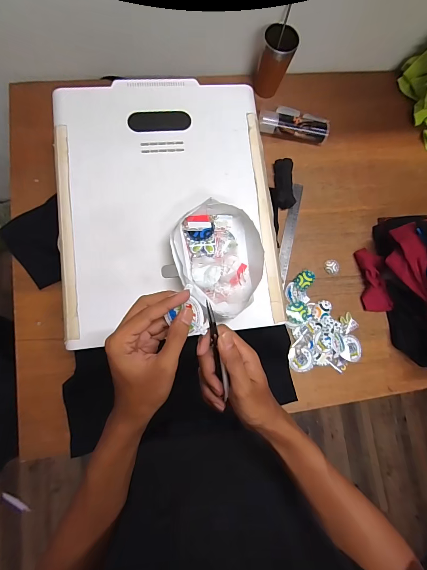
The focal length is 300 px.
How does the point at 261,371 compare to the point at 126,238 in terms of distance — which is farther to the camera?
the point at 126,238

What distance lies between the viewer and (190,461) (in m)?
0.426

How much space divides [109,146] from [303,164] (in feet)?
1.671

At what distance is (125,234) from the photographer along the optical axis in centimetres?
56.3

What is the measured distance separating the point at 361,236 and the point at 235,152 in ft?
1.365

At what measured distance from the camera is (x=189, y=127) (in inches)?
23.93

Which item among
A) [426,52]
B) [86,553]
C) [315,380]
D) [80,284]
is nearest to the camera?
[86,553]

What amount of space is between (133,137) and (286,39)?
1.497ft

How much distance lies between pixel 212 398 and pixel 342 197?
2.231 ft

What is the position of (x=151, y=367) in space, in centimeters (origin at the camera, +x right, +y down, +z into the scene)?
(-6.3, 8.3, 30.6)

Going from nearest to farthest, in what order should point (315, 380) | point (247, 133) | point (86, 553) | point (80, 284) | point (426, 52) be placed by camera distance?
point (86, 553), point (80, 284), point (247, 133), point (315, 380), point (426, 52)

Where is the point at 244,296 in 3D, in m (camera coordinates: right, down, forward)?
(0.057, 0.021, 0.553)

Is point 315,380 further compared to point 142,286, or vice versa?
point 315,380

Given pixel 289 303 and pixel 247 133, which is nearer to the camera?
pixel 247 133

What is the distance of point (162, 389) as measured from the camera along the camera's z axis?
0.312 meters

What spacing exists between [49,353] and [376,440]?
156.5cm

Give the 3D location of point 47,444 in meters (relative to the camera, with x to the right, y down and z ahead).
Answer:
(-0.341, 0.328, 0.623)

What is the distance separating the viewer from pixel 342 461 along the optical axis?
57.48 inches

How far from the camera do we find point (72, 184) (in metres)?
0.562

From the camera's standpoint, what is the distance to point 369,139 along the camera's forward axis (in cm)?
86.2

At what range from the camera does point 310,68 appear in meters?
0.996

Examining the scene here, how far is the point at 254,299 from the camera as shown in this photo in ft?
1.861

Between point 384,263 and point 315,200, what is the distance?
0.234 meters
